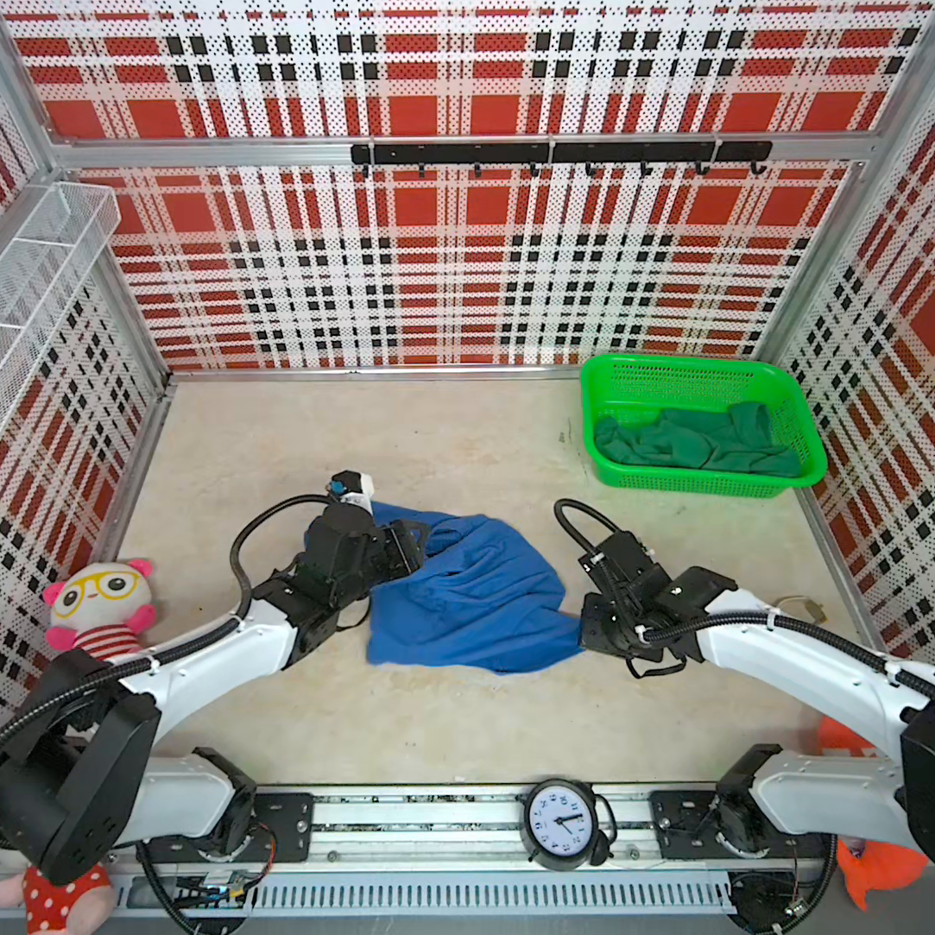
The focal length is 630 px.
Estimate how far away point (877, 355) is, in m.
0.946
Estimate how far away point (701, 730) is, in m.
0.825
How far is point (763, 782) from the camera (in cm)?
62.8
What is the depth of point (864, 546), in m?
0.987
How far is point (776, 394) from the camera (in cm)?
110.1
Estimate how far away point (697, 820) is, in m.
0.745
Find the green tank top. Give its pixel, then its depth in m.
(737, 439), 1.109 m
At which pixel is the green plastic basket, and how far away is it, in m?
(614, 387), 1.145 m
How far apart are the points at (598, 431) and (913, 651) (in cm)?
53.9
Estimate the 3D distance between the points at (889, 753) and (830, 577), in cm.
59.7
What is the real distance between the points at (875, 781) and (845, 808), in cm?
4.2
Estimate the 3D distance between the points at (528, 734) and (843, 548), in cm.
62.8
